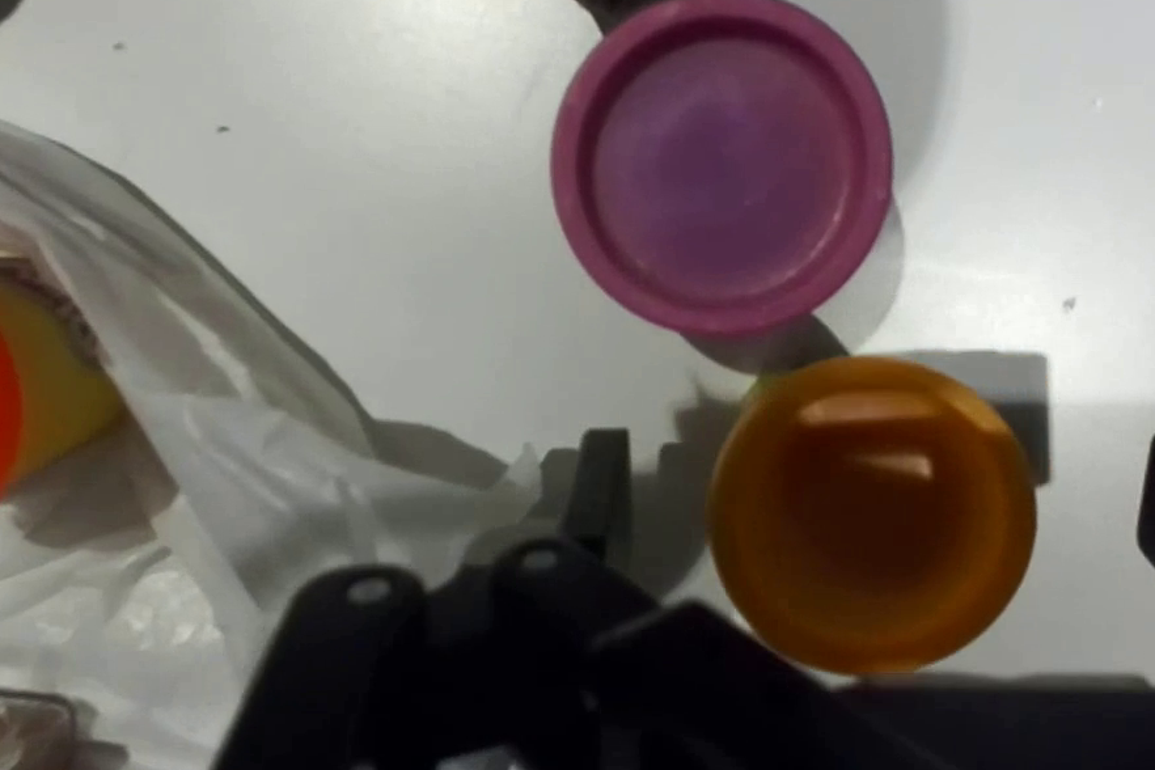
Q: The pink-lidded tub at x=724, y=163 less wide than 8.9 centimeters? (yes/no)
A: yes
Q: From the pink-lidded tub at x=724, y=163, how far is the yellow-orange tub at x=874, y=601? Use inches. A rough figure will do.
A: approx 3 inches
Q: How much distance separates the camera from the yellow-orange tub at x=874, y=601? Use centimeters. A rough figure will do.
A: 15 centimeters, roughly.
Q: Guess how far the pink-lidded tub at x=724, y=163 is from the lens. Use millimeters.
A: 145 millimeters.
